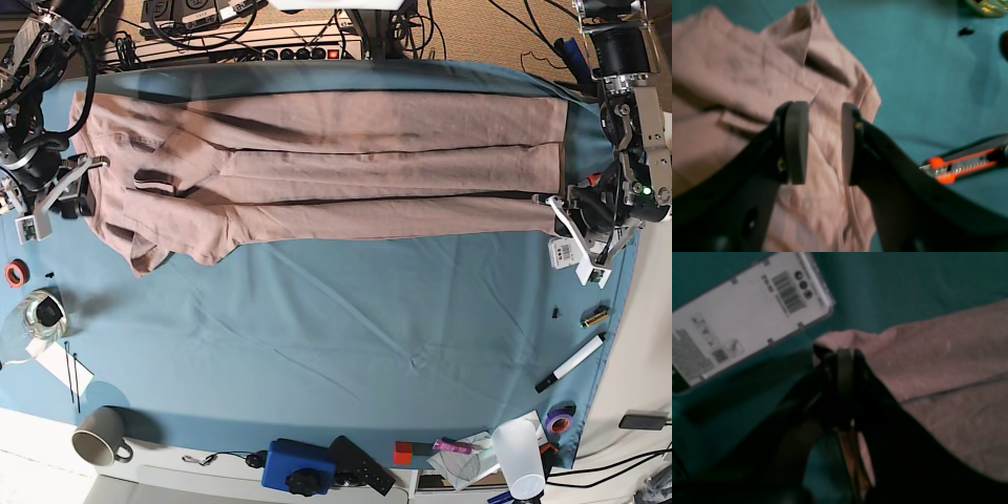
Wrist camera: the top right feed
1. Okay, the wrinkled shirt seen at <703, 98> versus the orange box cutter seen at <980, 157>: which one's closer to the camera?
wrinkled shirt
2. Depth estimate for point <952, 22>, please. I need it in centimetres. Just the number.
25.9
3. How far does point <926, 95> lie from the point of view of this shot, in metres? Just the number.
0.248
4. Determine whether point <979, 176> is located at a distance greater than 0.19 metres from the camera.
yes
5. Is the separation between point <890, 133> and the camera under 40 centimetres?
yes
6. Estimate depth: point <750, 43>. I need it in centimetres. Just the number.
19.9
